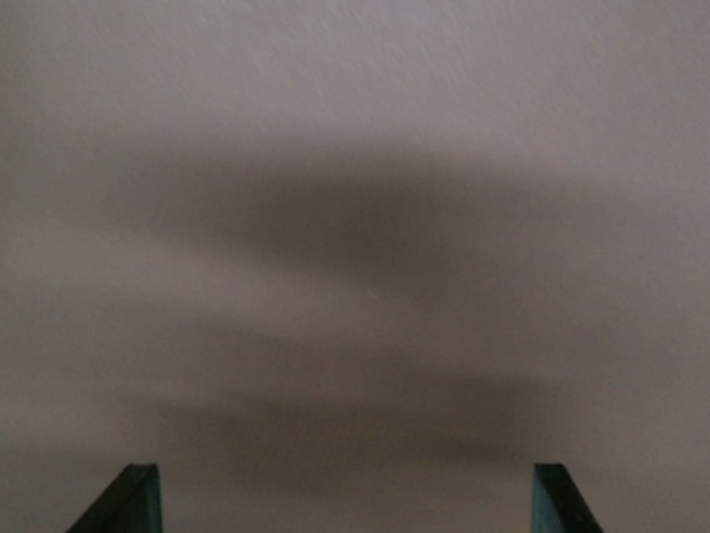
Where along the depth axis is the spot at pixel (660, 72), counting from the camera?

7.2 inches.

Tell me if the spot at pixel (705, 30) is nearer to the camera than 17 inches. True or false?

True.

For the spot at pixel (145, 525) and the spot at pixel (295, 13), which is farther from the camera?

The spot at pixel (295, 13).

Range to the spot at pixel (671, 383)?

8.3 inches.

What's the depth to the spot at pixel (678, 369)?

8.2 inches.

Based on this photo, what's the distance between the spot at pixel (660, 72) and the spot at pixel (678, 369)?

3.9 inches.

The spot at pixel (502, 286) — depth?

8.0 inches.

